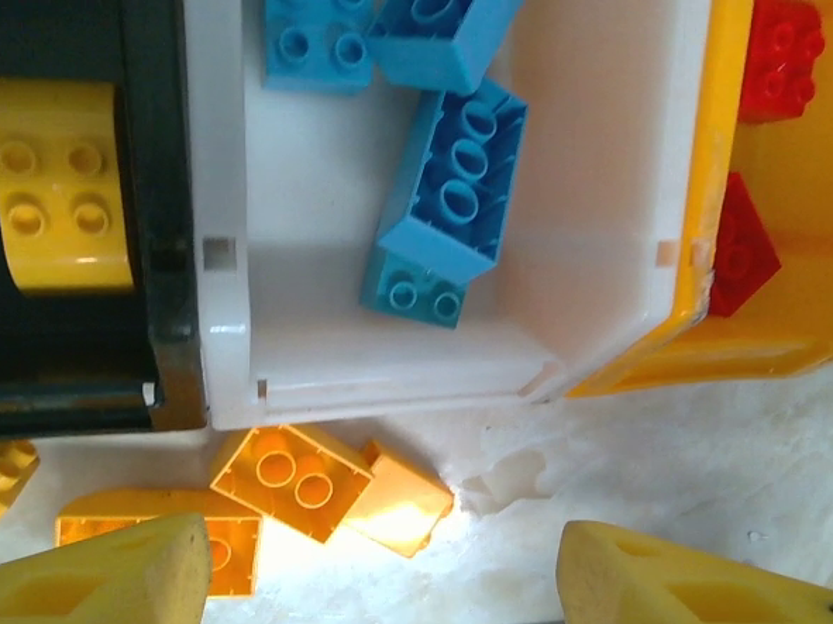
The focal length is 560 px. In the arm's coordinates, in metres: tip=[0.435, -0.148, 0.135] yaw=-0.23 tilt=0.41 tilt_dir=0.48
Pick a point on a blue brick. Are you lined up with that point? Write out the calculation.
Blue brick: pixel (436, 45)
Going straight down, the gripper lands at: (304, 410)
Error right in the picture ≈ 0.037 m
Error up in the picture ≈ 0.103 m
Picture right, in the arm's axes = (cos(yaw), sin(yaw)) = (cos(-0.23), sin(-0.23)) = (0.974, -0.228)
Picture up, in the arm's axes = (-sin(yaw), cos(yaw)) = (0.228, 0.974)
Move = error right × picture right + error up × picture up = 0.037 × (0.974, -0.228) + 0.103 × (0.228, 0.974) = (0.060, 0.092) m
New position = tip + move = (0.435, -0.148) + (0.060, 0.092) = (0.495, -0.056) m
Length of the move = √(0.060² + 0.092²) = 0.110 m
Lined up (within 0.02 m)? 0.110 ≥ 0.02, so no
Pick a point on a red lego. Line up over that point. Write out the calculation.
Red lego: pixel (746, 264)
Going straight down, the gripper lands at: (304, 410)
Error right in the picture ≈ 0.181 m
Error up in the picture ≈ 0.041 m
Picture right, in the arm's axes = (cos(yaw), sin(yaw)) = (cos(-0.23), sin(-0.23)) = (0.974, -0.228)
Picture up, in the arm's axes = (-sin(yaw), cos(yaw)) = (0.228, 0.974)
Move = error right × picture right + error up × picture up = 0.181 × (0.974, -0.228) + 0.041 × (0.228, 0.974) = (0.186, -0.001) m
New position = tip + move = (0.435, -0.148) + (0.186, -0.001) = (0.621, -0.149) m
Length of the move = √(0.186² + (-0.001)²) = 0.186 m
Lined up already (within 0.02 m)? 0.186 ≥ 0.02, so no
